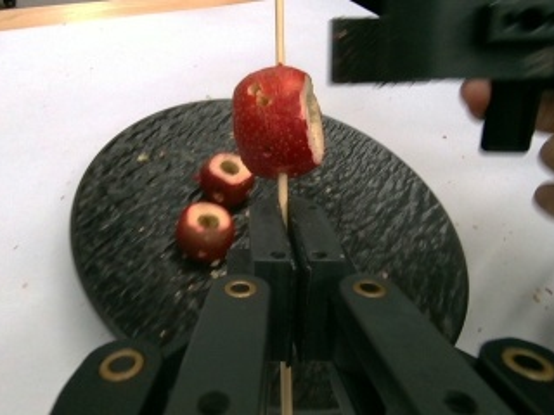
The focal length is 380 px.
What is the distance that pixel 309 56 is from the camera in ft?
1.310

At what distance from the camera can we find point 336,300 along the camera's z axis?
70 mm

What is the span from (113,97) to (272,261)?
25.5 centimetres

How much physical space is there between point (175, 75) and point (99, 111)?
8.3cm

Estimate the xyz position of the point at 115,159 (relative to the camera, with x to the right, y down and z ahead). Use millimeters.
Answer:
(-91, -27, 203)

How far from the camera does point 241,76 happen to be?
339 mm

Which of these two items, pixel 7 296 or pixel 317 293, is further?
pixel 7 296

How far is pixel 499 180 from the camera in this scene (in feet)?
1.028

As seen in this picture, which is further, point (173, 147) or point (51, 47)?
point (51, 47)

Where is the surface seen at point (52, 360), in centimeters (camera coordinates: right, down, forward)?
(-9.3, 6.3, 14.7)

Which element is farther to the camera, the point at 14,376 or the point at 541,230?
the point at 541,230

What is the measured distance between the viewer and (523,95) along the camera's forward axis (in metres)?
0.151

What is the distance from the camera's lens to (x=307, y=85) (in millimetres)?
84

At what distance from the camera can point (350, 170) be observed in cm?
25.6

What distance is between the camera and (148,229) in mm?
186

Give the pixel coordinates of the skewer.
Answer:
[279, 30]

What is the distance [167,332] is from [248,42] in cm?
33.1

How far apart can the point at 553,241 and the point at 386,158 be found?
130 mm
